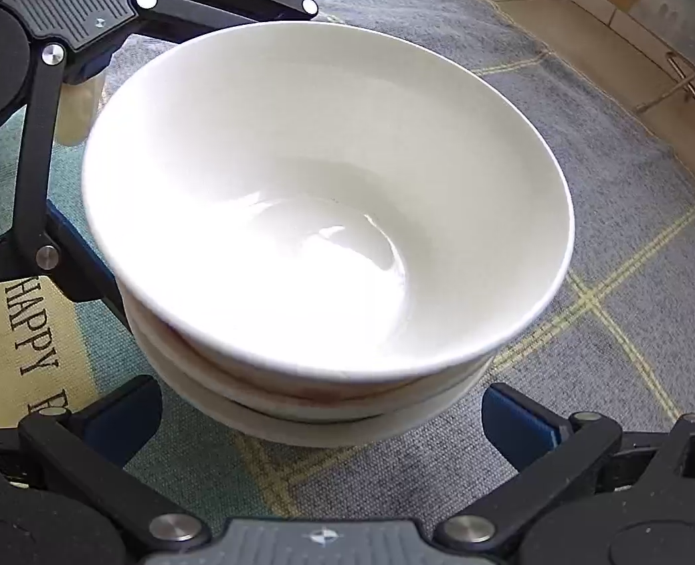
proximity winner the spot at (661, 145) vs the spot at (473, 418): the spot at (473, 418)
further back: the spot at (134, 25) or the spot at (7, 225): the spot at (7, 225)
the spot at (537, 69) depth from viewpoint: 30.7 centimeters
the spot at (350, 282) vs the spot at (521, 39) farther: the spot at (521, 39)
